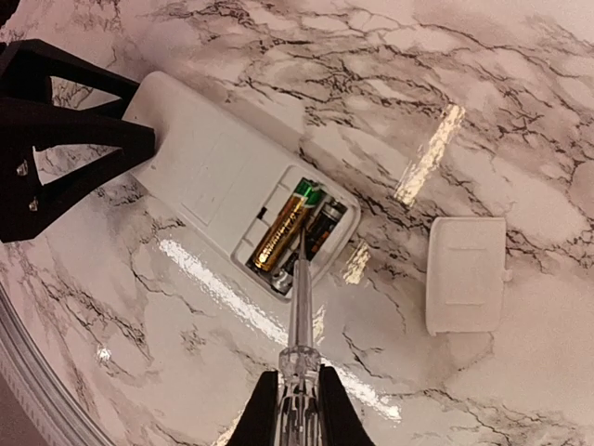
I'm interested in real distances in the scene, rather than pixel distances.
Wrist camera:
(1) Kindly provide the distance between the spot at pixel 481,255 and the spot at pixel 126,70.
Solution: about 229 mm
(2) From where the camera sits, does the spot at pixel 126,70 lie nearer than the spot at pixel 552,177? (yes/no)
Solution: no
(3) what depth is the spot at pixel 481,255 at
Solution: about 116 mm
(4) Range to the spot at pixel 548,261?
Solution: about 108 mm
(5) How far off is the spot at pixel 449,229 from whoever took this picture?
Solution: about 120 mm
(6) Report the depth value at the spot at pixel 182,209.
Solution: about 140 mm
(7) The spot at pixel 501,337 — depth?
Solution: about 114 mm
